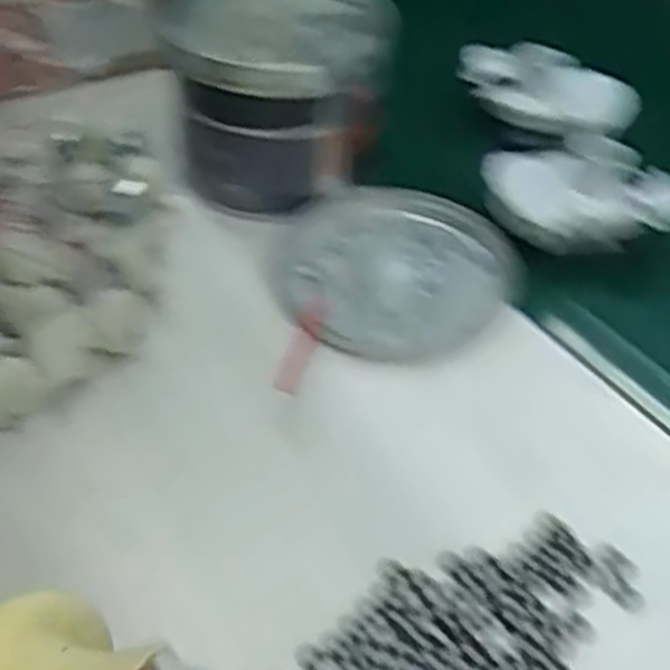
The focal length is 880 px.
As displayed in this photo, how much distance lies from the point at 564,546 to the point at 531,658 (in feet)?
0.178

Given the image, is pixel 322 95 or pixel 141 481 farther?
pixel 322 95

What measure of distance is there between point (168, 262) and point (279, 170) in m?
0.083

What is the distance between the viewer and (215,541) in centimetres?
41.0

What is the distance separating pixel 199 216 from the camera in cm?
52.1

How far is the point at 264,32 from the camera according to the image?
57.8 cm

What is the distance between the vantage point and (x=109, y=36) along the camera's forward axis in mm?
606

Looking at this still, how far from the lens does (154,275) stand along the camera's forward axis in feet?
1.600

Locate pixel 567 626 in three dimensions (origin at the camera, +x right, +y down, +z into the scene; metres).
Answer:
(0.093, 0.117, 0.359)

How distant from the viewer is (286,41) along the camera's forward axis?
581 mm

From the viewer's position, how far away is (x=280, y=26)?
573 millimetres

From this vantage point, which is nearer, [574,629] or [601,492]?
[574,629]

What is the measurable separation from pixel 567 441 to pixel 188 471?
190mm

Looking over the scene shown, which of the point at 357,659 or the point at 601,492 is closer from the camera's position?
the point at 357,659

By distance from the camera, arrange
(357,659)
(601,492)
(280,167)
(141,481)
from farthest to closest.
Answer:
(280,167), (601,492), (141,481), (357,659)

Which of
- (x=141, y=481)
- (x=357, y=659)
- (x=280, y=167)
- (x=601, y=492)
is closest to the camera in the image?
(x=357, y=659)

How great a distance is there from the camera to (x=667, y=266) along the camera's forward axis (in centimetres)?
88.4

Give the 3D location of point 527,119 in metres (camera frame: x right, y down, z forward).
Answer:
(0.127, -0.143, 0.591)

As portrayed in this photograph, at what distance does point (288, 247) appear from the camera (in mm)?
505

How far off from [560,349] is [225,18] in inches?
12.02

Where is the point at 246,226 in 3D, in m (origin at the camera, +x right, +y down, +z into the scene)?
(-0.052, -0.064, 0.517)

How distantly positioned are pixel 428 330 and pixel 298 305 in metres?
0.071

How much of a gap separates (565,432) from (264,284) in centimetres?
17.3
